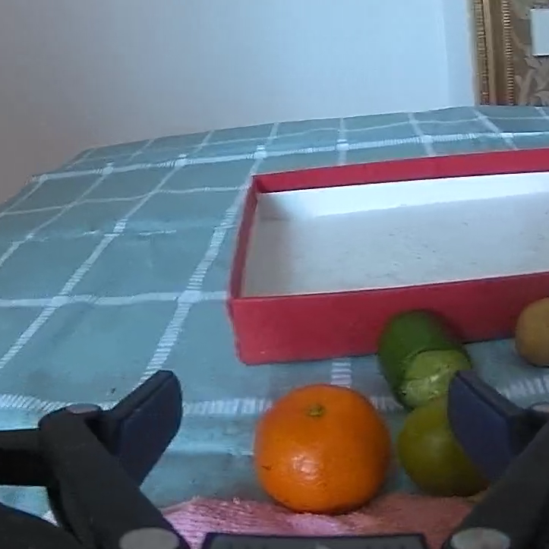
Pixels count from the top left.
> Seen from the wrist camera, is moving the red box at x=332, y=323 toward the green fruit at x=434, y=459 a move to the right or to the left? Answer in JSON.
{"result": "right"}
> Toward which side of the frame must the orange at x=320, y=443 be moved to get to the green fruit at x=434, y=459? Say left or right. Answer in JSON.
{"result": "right"}
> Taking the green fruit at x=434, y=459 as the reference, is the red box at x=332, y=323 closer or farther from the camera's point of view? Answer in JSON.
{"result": "farther"}
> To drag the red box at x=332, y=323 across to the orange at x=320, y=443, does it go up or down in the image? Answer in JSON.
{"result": "down"}
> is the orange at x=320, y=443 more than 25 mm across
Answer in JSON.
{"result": true}
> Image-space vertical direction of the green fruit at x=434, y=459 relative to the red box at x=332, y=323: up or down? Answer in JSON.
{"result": "down"}
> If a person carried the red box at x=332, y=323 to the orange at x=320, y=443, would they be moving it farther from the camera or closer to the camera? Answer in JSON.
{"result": "closer"}
